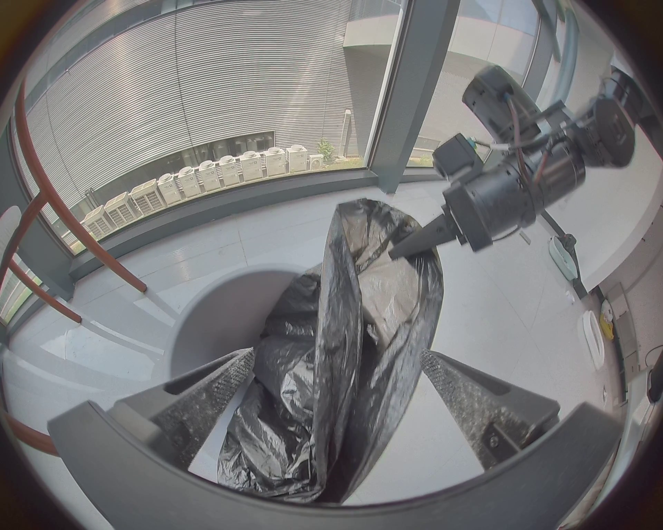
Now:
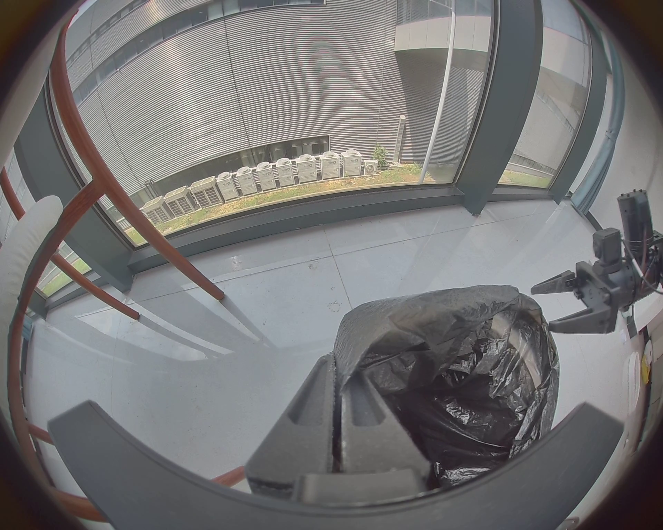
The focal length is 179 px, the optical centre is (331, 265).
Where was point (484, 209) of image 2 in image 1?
[398, 189]
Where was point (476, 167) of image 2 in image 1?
[387, 149]
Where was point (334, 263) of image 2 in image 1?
[241, 248]
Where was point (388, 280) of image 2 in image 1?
[290, 257]
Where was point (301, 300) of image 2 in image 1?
[210, 283]
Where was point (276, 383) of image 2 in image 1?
hidden
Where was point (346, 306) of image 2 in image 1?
hidden
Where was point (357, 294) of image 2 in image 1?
hidden
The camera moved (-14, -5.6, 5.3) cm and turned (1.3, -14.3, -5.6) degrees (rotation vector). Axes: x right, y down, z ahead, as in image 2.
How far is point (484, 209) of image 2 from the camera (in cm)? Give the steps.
Same point in image 1: (398, 189)
Lens distortion: too large to triangulate
Estimated depth ≈ 68.8 cm
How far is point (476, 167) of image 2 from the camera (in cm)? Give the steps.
Same point in image 1: (387, 149)
Lens distortion: too large to triangulate
Estimated depth ≈ 54.7 cm
